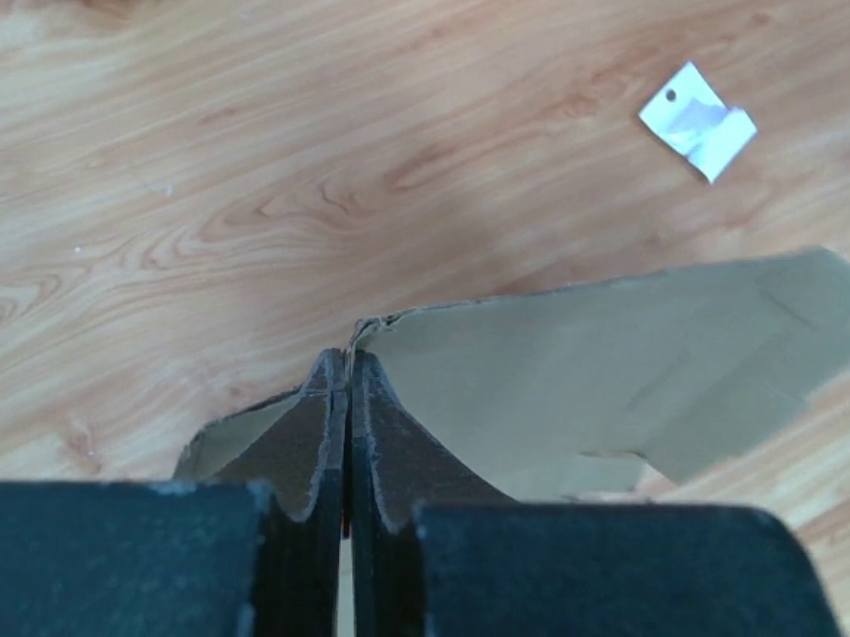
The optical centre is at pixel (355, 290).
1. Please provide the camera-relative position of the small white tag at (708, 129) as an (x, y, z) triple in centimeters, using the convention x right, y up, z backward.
[22.9, 10.5, -40.9]
